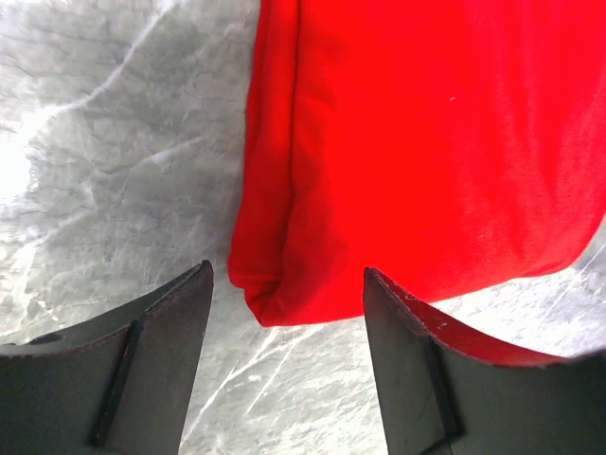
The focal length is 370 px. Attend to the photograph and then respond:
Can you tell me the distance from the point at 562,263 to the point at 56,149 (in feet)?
1.04

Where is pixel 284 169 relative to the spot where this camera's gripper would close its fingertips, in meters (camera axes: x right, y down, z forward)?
(-0.001, -0.043, 0.003)

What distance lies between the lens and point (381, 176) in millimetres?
167

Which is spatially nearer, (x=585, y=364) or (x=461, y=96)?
(x=585, y=364)

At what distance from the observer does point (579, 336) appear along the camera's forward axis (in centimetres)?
44.4

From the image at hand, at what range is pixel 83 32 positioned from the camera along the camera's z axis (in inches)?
4.64

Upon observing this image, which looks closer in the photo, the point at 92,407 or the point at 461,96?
the point at 92,407

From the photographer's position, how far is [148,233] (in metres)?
0.15

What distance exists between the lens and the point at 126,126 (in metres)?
0.14

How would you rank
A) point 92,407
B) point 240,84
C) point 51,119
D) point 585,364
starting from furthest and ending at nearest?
point 240,84, point 51,119, point 92,407, point 585,364

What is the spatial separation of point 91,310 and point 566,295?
423 millimetres

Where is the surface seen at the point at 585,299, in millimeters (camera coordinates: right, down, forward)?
(311, 76, 401)

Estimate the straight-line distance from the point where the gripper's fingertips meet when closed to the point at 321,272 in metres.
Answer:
0.02

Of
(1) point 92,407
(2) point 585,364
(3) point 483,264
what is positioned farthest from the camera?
(3) point 483,264

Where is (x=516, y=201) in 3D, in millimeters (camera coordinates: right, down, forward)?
(125, -16, 213)

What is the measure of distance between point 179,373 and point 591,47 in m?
0.25

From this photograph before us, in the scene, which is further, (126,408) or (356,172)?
(356,172)

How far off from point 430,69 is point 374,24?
35 mm

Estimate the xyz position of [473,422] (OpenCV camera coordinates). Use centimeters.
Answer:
(2.7, 3.0, 5.8)

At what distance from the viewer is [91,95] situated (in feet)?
0.41

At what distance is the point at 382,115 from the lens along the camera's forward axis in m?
0.15

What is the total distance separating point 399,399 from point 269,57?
12.1 cm

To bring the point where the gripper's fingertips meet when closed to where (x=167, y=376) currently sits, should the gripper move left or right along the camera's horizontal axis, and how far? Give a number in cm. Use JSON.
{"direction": "left", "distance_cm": 3.1}

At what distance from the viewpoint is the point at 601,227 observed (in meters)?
0.34

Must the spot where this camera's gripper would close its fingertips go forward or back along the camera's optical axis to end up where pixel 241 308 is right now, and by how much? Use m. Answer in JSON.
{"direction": "forward", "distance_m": 0.045}

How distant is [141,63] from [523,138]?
0.622 feet

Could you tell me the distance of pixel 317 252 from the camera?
165 millimetres
